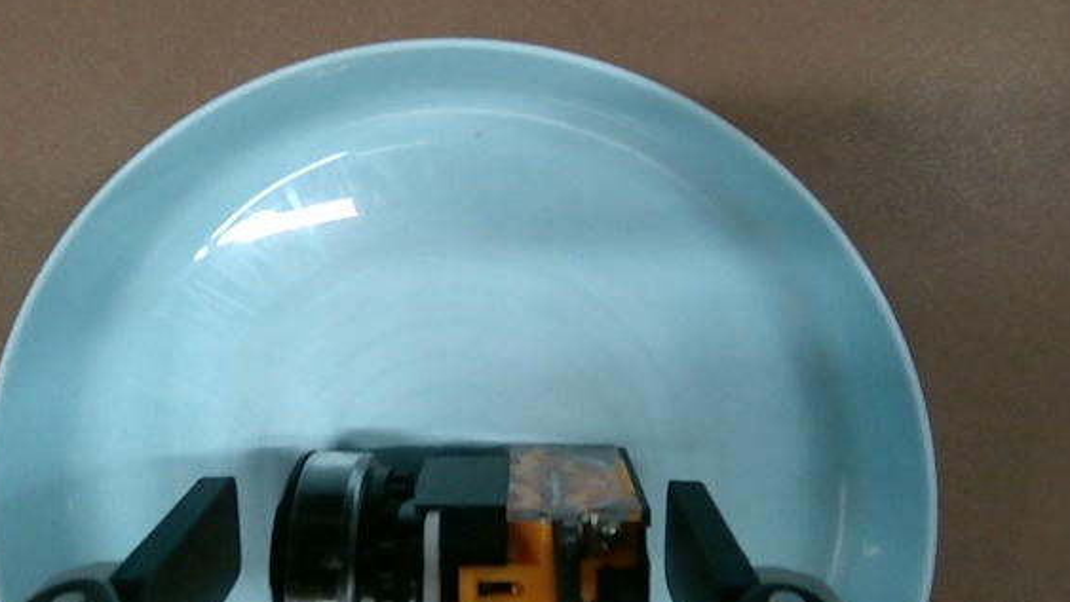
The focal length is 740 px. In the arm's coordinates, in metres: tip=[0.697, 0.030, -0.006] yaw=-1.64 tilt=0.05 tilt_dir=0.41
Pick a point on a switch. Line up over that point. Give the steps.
Switch: at (474, 559)
Where the gripper would land: (452, 521)
Gap right in the picture ≈ 0.007 m
Gap up in the picture ≈ 0.010 m (measured in the arm's xy plane; from this camera angle, the point appears below the landing spot)
Picture right, in the arm's axes = (cos(yaw), sin(yaw)) = (cos(-1.64), sin(-1.64)) = (-0.069, -0.998)
Picture up, in the arm's axes = (-sin(yaw), cos(yaw)) = (0.998, -0.069)
Move = gap right · picture right + gap up · picture up = 0.007 · (-0.069, -0.998) + 0.010 · (0.998, -0.069) = (0.009, -0.008) m
New position = tip + move = (0.697, 0.030) + (0.009, -0.008) = (0.706, 0.022) m
Distance to move = √(0.009² + (-0.008)²) = 0.012 m
Already lined up (within 0.02 m)? 0.012 < 0.02, so yes
